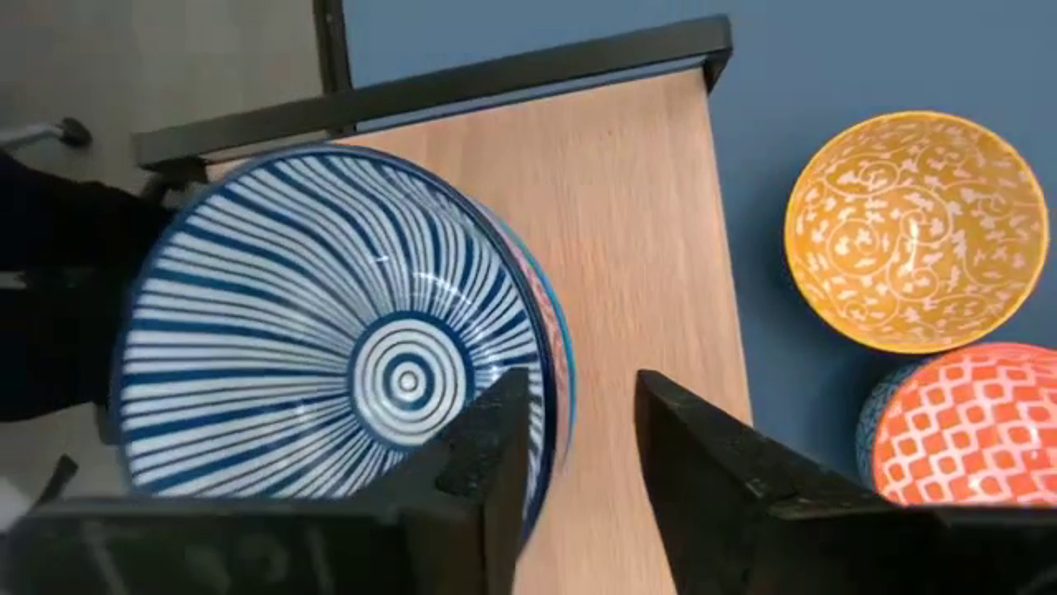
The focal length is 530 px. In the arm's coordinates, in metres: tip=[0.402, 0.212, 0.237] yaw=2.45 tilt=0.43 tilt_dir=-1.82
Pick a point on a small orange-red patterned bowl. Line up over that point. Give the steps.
Small orange-red patterned bowl: pixel (963, 443)
Going straight down, the gripper lands at: (609, 357)
Error right in the image ≈ 0.194 m
Error up in the image ≈ -0.057 m
Image right, in the arm's axes = (cos(yaw), sin(yaw)) = (cos(2.45), sin(2.45)) = (-0.770, 0.638)
Image up, in the arm's axes = (-sin(yaw), cos(yaw)) = (-0.638, -0.770)
Move = error right × image right + error up × image up = 0.194 × (-0.770, 0.638) + (-0.057) × (-0.638, -0.770) = (-0.113, 0.168) m
Goal = tip + move = (0.402, 0.212) + (-0.113, 0.168) = (0.289, 0.380) m
Length of the move = √((-0.113)² + 0.168²) = 0.202 m
Lined up before the move (within 0.02 m)? 0.202 ≥ 0.02, so no
